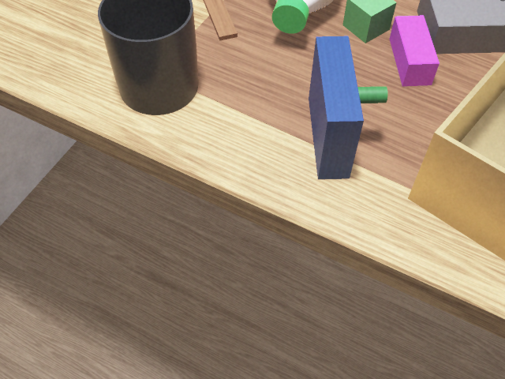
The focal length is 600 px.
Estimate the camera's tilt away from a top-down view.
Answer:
roughly 34 deg
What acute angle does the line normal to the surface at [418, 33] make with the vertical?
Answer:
roughly 0 deg
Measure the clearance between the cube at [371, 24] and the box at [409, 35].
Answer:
roughly 9 mm
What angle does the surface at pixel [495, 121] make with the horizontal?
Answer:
roughly 0 deg
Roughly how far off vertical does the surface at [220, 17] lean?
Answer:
roughly 90 deg
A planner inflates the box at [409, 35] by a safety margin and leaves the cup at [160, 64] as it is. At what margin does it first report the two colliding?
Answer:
roughly 174 mm
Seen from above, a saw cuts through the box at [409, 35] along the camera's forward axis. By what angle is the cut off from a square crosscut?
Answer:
roughly 87 deg
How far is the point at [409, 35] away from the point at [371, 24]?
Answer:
roughly 37 mm
